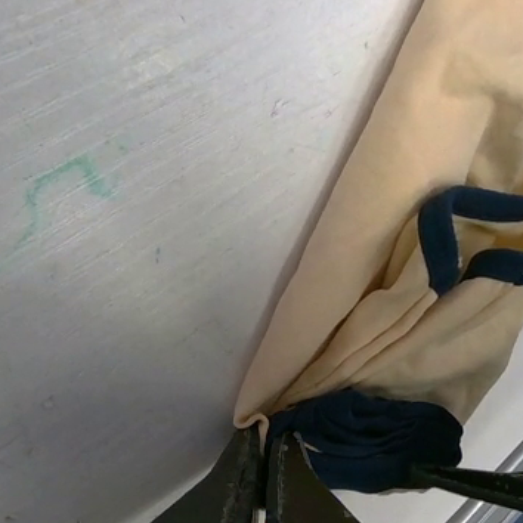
The distance from the fingertips to the tan cloth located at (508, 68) is 11 centimeters.
